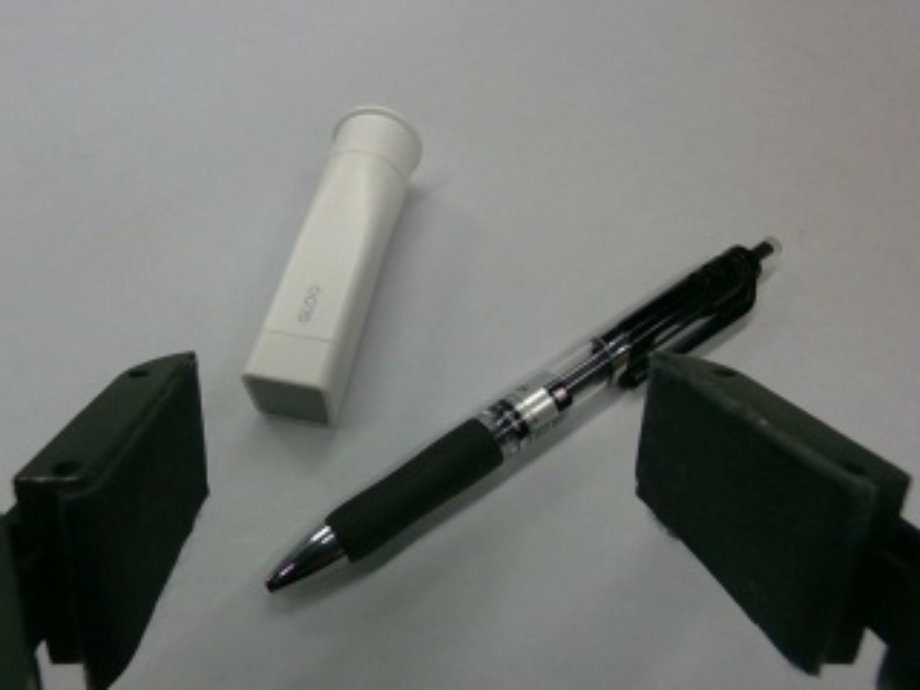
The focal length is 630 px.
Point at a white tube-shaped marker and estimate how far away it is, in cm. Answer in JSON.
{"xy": [329, 294], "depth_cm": 14.4}
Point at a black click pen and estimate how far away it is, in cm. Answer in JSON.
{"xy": [524, 418], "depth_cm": 13.5}
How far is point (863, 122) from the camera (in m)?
0.200
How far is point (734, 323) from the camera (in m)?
0.157
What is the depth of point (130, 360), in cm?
16.1
